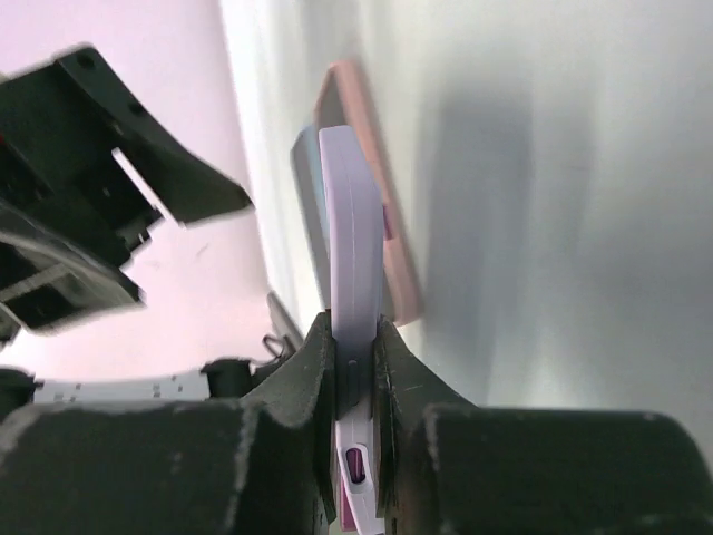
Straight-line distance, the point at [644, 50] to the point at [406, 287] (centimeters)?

14.3

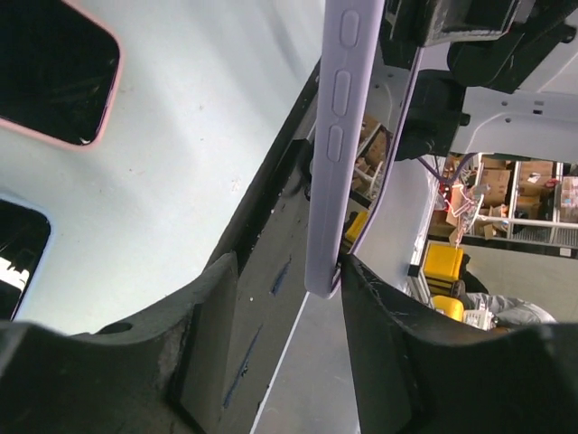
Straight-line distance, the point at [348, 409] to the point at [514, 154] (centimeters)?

46.8

